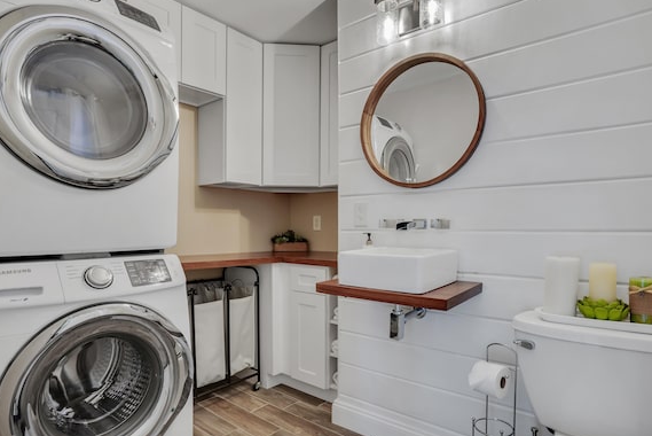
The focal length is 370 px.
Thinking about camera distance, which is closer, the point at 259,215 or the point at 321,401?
the point at 321,401

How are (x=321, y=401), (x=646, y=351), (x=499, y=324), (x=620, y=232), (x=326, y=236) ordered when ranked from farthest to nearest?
1. (x=326, y=236)
2. (x=321, y=401)
3. (x=499, y=324)
4. (x=620, y=232)
5. (x=646, y=351)

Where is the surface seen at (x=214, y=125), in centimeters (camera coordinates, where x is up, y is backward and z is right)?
(62, -248, -74)

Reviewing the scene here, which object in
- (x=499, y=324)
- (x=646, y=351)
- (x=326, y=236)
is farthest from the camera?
(x=326, y=236)

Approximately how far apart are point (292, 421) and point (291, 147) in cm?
173

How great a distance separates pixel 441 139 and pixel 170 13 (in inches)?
65.1

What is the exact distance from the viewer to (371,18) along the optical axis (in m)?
1.96

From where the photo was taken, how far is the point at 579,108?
4.58ft

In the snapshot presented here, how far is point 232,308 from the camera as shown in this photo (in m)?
2.40

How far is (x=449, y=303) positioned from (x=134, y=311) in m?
1.11

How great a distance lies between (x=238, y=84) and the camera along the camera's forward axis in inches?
97.3

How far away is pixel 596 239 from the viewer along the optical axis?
1360mm

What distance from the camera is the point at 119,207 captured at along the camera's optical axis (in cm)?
139

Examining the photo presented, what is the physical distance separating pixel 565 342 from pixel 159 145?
159 cm

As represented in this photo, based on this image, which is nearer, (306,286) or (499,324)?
(499,324)

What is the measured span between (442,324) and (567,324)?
566 millimetres

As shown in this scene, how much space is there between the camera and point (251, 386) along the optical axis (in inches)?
99.1

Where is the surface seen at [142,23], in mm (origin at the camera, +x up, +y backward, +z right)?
(781, -1492, -738)

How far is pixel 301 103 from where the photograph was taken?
8.61ft

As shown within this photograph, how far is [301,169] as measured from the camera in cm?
263

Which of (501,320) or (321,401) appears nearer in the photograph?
(501,320)

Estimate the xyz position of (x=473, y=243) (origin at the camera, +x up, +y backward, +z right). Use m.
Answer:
(-0.11, -1.63, 0.65)

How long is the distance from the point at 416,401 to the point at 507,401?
0.41 m
